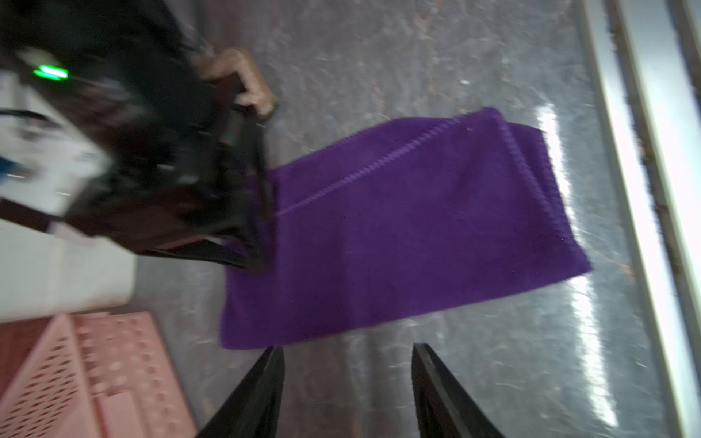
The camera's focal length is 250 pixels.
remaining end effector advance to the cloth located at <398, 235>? 11 cm
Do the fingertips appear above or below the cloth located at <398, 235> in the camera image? below
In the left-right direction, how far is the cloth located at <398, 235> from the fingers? right: 4 cm
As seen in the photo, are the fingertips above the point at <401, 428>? yes
